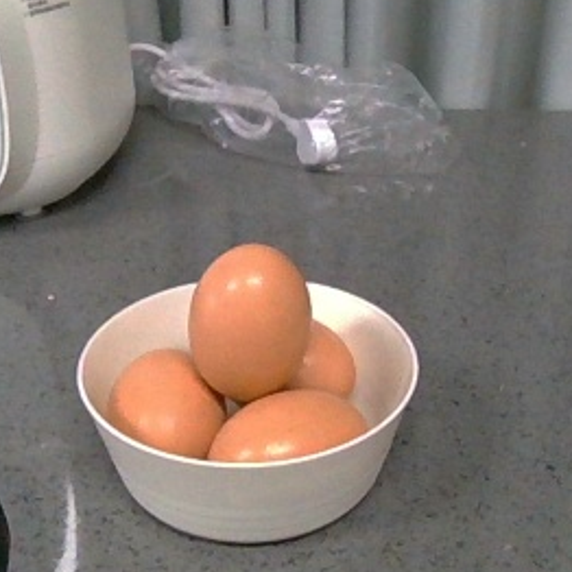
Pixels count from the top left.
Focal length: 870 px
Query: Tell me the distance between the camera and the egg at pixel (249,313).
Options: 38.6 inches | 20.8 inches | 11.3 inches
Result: 11.3 inches
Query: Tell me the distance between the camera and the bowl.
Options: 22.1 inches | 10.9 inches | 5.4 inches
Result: 10.9 inches
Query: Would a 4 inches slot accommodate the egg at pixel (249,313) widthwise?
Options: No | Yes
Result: Yes
